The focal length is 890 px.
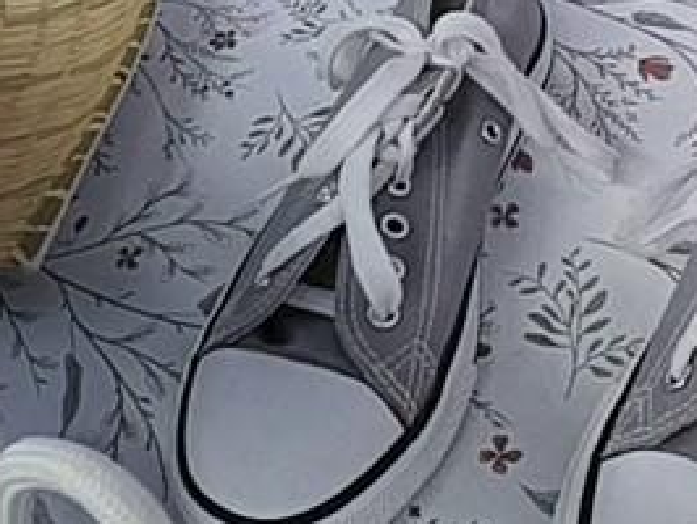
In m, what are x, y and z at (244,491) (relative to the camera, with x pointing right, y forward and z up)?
(-0.027, 0.240, -0.063)

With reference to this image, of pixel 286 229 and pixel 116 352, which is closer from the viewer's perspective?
pixel 286 229

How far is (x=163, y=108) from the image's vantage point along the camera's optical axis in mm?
397

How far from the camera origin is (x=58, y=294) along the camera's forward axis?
346mm

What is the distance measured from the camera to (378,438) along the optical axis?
0.809 feet

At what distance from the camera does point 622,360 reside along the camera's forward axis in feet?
0.935

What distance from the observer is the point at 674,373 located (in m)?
0.228

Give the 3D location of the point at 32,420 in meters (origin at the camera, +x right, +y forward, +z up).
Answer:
(-0.115, 0.314, -0.061)

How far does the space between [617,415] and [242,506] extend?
0.344ft

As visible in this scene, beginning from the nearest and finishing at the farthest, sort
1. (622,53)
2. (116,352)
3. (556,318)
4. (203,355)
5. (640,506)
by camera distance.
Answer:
(640,506)
(203,355)
(556,318)
(116,352)
(622,53)

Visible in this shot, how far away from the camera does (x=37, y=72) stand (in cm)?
42.3

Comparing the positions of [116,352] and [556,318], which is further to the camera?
[116,352]

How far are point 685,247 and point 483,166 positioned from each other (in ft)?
0.265

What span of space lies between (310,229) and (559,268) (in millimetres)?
95

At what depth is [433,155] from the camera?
0.285 metres

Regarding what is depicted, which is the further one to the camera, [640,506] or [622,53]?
[622,53]

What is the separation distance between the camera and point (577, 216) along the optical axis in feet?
1.052

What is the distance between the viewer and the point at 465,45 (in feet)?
0.913

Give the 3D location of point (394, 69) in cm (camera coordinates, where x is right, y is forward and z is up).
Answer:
(1.5, 27.3, 5.9)

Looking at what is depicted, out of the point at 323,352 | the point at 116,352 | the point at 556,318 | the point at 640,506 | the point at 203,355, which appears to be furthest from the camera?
the point at 116,352

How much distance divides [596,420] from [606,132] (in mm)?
134

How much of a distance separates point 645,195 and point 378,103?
115 millimetres

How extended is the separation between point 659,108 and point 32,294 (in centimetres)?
26.4
